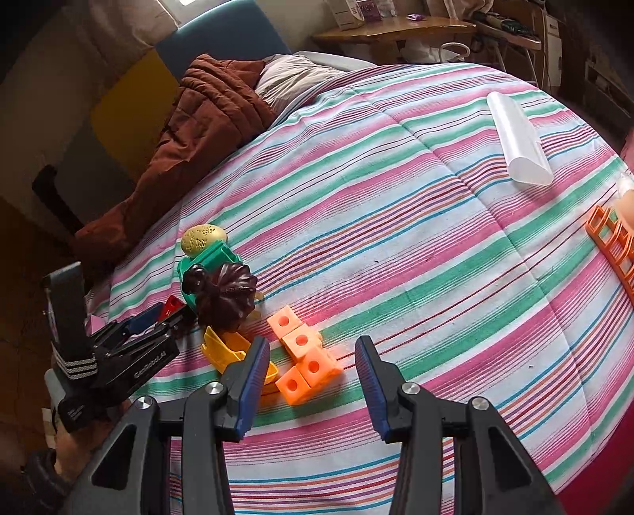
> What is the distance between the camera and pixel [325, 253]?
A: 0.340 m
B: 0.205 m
B
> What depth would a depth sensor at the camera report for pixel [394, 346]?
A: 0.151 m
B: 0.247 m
A
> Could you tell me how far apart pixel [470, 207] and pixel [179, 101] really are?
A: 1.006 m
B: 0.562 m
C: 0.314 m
B
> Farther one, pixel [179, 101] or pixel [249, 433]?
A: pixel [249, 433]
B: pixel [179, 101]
B
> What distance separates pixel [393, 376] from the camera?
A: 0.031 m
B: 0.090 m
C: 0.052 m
B
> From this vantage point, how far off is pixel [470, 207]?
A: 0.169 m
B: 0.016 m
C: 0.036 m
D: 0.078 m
A
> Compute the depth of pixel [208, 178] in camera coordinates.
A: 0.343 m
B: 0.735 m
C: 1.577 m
A
